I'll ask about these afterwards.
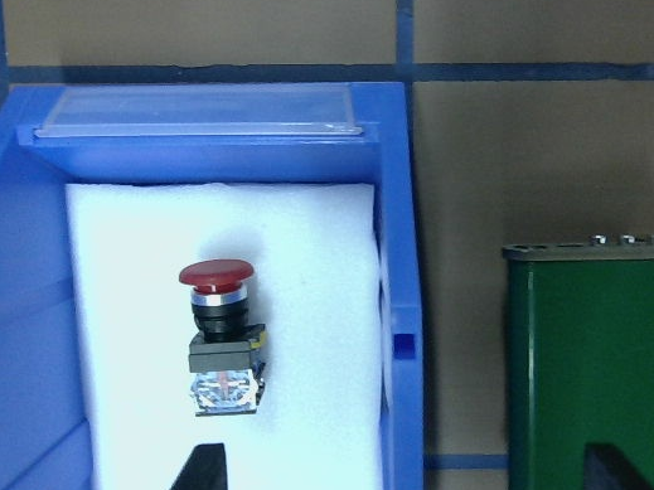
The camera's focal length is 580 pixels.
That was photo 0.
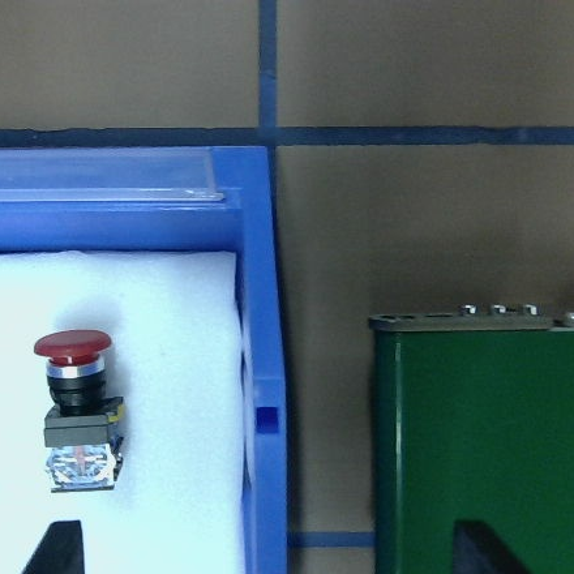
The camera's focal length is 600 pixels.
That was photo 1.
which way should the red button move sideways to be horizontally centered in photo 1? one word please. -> right
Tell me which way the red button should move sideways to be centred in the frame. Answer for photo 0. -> right
